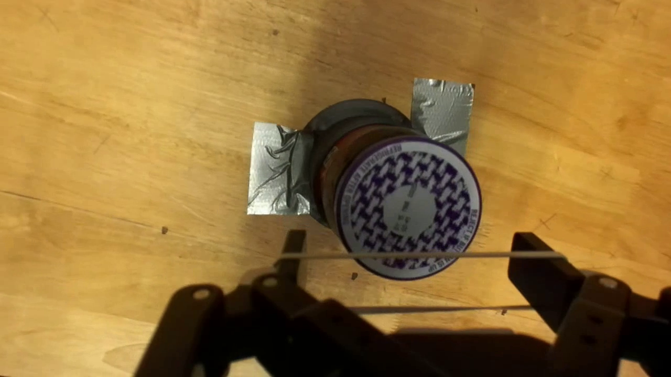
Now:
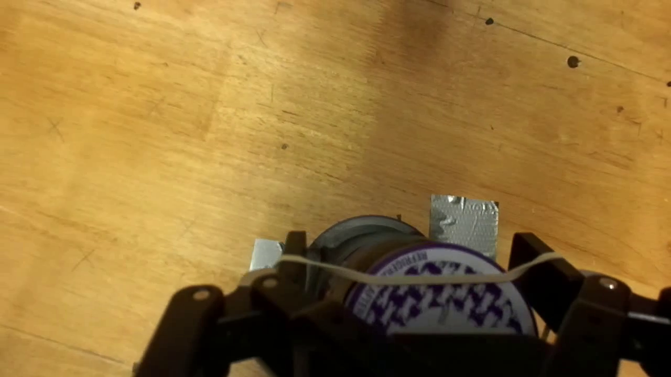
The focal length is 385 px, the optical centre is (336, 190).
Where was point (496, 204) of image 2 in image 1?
[472, 86]
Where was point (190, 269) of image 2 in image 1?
[199, 150]
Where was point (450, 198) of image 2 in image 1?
[431, 81]
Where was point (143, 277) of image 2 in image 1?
[159, 158]
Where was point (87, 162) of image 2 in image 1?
[86, 51]
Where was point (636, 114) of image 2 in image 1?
out of view
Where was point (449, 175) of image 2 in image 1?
[432, 59]
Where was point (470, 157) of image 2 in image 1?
[453, 40]
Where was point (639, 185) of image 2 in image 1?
[605, 65]
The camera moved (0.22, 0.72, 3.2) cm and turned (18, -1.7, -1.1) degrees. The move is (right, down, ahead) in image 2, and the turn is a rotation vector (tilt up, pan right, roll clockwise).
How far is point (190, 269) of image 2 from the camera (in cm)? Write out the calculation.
Match in image 1: (199, 150)
Lens distortion: small
With the camera's turn undone = (199, 150) rotated by (-18, 1.7, 1.1) degrees = (209, 270)
Disparity in x = 209 - 190 = 19 px
Pixels from centre = 209 - 336 = -127 px
Depth = (focal length * move right - pixels from centre * move ahead) / disparity = (385 * 0.22 - (-127) * 3.2) / 19 = (84.7 - (-406.4)) / 19 = 491.1 / 19 = 25.8 cm
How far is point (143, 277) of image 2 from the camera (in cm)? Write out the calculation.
Match in image 1: (159, 158)
Lens distortion: small
With the camera's turn undone = (159, 158) rotated by (-18, 1.7, 1.1) degrees = (168, 277)
Disparity in x = 168 - 143 = 25 px
Pixels from centre = 168 - 336 = -168 px
Depth = (focal length * move right - pixels from centre * move ahead) / disparity = (385 * 0.22 - (-168) * 3.2) / 25 = (84.7 - (-537.6)) / 25 = 622.3 / 25 = 24.9 cm
